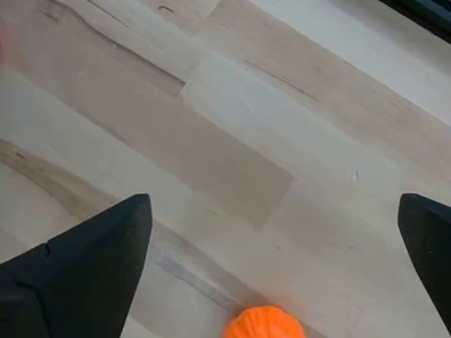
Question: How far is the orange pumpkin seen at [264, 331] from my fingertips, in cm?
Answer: Roughly 12.7 centimetres.

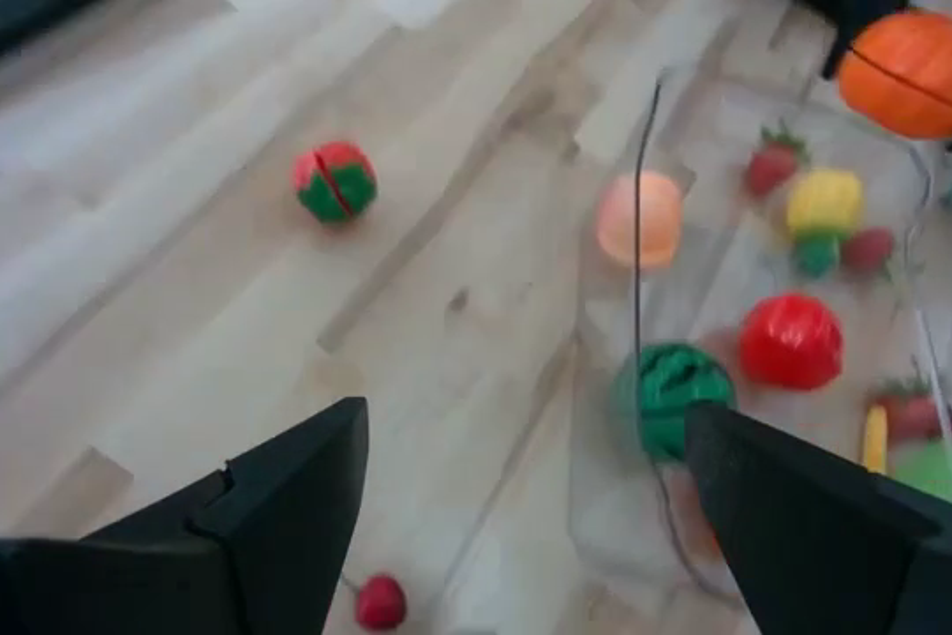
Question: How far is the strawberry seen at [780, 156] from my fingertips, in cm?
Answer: Roughly 38.9 centimetres.

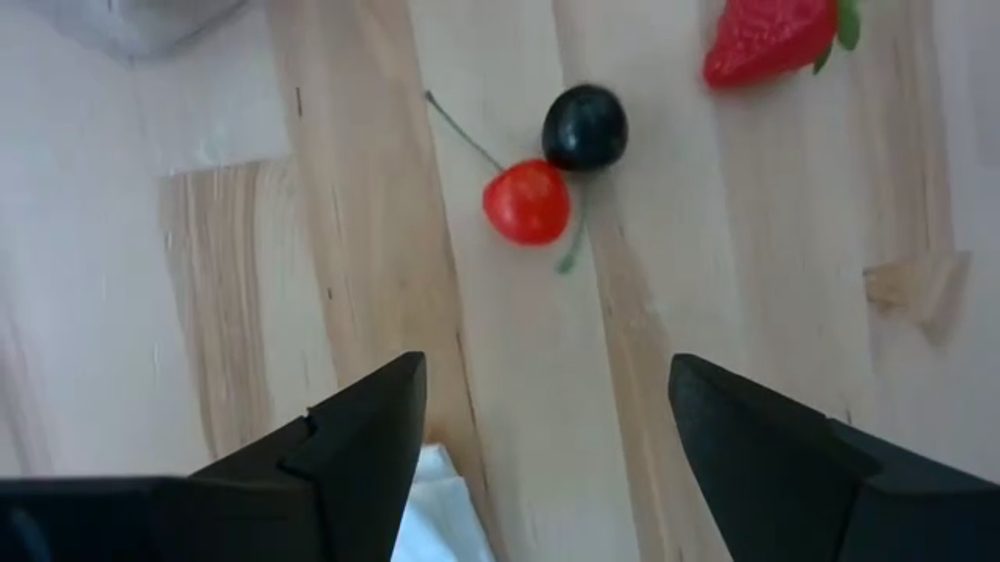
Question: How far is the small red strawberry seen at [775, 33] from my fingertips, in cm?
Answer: Roughly 11.3 centimetres.

